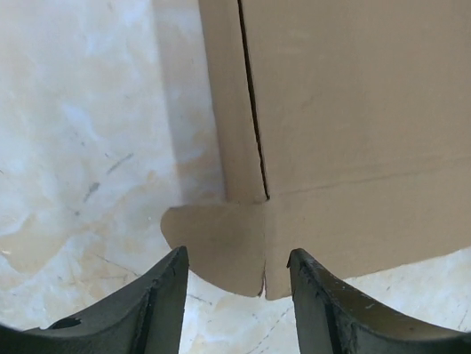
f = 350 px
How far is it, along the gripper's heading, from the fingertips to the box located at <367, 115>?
7.3 cm.
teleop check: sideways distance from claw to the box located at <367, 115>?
Right: 6.4 cm.
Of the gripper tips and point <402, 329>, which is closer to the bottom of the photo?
Point <402, 329>.
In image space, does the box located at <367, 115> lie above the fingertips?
Yes.
